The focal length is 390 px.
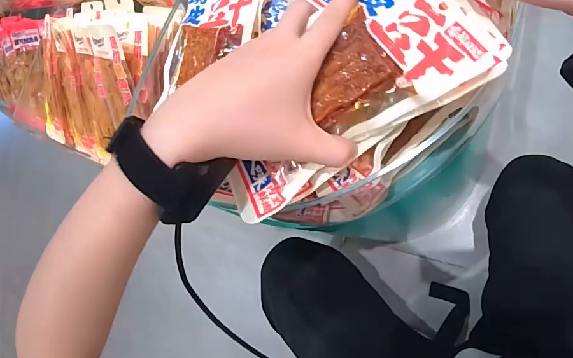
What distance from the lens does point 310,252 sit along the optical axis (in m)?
0.56

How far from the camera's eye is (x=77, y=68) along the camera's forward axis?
412 mm

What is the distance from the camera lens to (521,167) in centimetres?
46.0

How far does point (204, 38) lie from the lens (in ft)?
1.03

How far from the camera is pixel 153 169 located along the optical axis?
190mm

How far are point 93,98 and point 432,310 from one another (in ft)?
2.32

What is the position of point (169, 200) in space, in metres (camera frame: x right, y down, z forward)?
(-0.061, 0.012, 0.195)

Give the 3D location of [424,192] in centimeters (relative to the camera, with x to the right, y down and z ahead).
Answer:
(26.4, 2.8, 72.4)

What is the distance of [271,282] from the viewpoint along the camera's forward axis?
0.56 metres

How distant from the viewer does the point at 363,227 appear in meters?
0.77

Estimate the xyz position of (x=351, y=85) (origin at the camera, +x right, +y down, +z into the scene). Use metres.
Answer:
(0.037, -0.054, 0.219)

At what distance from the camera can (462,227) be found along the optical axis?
77.0cm

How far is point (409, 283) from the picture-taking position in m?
0.77
